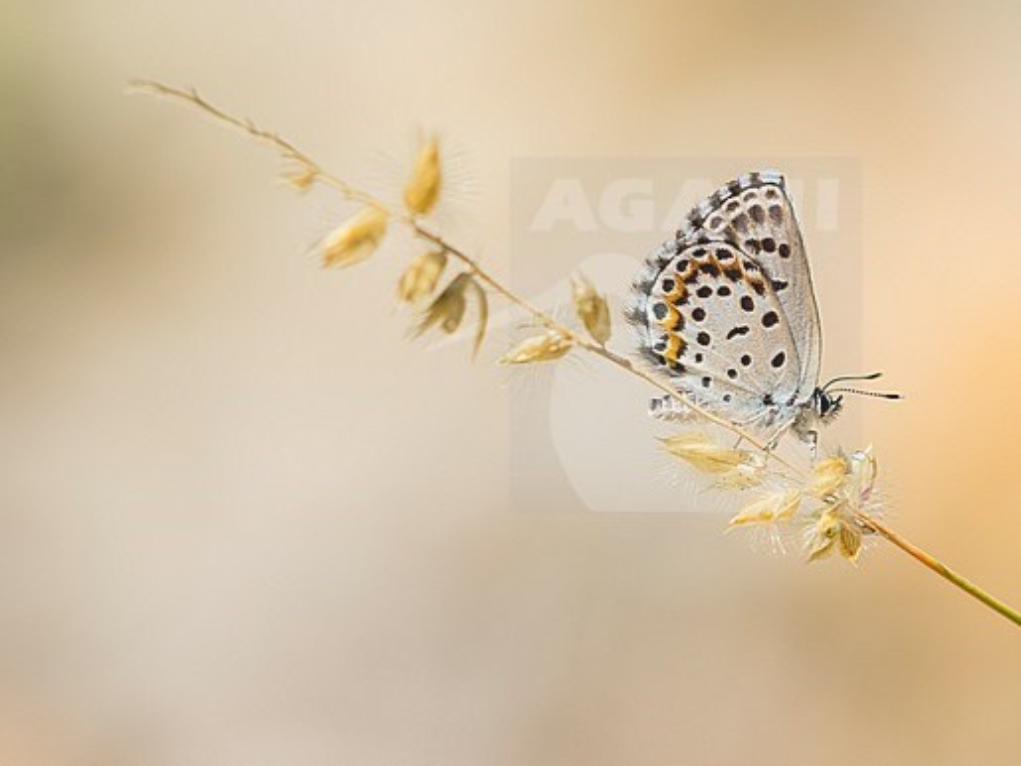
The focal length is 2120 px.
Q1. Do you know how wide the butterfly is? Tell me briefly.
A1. Somewhere near 0.4 inches.

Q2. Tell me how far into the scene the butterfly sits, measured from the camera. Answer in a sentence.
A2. Its depth is about 5.0 inches.

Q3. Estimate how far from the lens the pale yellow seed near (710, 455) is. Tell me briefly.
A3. Roughly 3.9 inches from the viewpoint.

